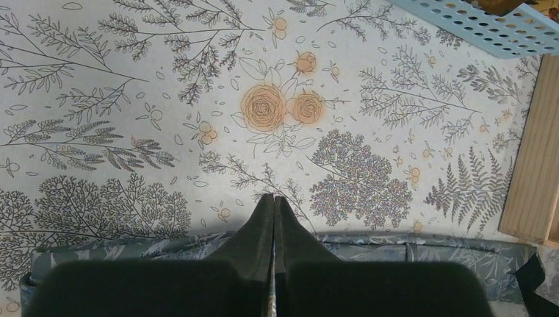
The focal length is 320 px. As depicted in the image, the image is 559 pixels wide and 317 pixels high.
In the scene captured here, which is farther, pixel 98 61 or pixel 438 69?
pixel 438 69

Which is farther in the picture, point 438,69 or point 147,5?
point 438,69

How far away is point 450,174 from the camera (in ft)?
1.150

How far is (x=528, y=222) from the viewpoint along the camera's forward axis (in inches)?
14.10

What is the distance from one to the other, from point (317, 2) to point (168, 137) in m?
0.171

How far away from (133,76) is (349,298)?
240mm

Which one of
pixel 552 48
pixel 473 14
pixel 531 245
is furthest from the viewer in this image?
pixel 531 245

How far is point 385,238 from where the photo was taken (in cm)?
32.2

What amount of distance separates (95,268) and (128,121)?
0.727 feet

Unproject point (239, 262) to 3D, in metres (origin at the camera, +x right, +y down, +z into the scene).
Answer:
(-0.009, 0.025, 0.075)

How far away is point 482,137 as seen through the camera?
1.194 ft

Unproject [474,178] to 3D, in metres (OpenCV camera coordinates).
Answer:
(0.227, 0.023, 0.365)

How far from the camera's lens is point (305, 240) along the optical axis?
0.299 feet

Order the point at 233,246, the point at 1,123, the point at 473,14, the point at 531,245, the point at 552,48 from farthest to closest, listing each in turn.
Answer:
1. the point at 531,245
2. the point at 552,48
3. the point at 473,14
4. the point at 1,123
5. the point at 233,246

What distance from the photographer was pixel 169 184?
0.245 metres

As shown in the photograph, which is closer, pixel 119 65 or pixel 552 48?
pixel 119 65

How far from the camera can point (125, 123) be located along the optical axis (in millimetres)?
231

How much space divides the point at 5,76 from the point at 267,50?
18.2 cm

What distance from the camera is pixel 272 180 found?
0.275 meters

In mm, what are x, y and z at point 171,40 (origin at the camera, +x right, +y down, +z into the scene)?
(-81, -88, 236)

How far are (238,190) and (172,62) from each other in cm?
11.3

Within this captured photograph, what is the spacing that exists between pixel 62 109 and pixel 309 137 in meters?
0.189

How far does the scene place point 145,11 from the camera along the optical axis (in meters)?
0.229
